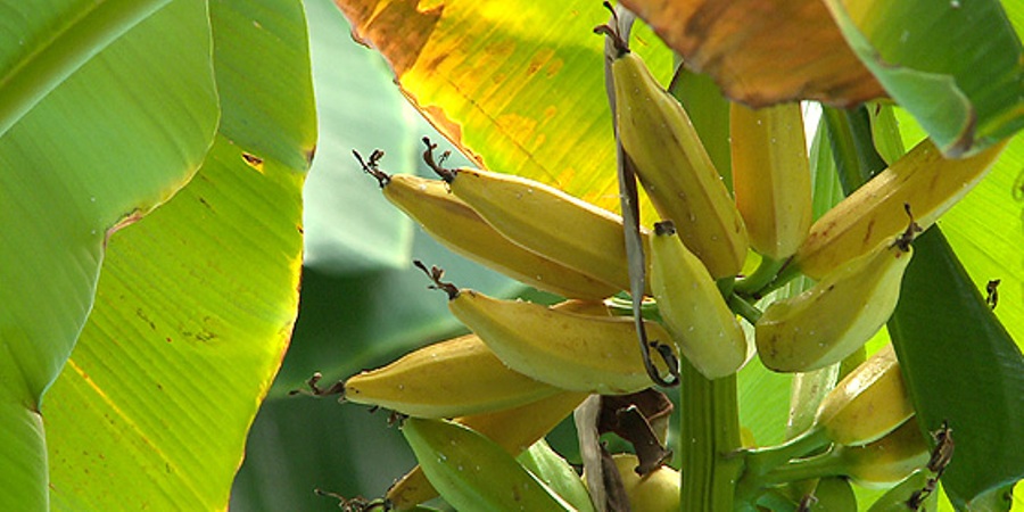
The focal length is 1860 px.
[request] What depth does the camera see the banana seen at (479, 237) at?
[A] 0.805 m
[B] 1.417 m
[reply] [A]
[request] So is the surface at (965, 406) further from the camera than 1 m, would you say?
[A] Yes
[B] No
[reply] [B]
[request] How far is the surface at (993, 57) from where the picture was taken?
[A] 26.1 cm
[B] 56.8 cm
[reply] [B]
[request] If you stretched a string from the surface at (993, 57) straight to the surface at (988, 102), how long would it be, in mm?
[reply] 17 mm
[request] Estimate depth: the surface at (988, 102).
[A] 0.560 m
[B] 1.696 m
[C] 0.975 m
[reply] [A]
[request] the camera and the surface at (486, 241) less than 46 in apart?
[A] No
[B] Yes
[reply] [B]
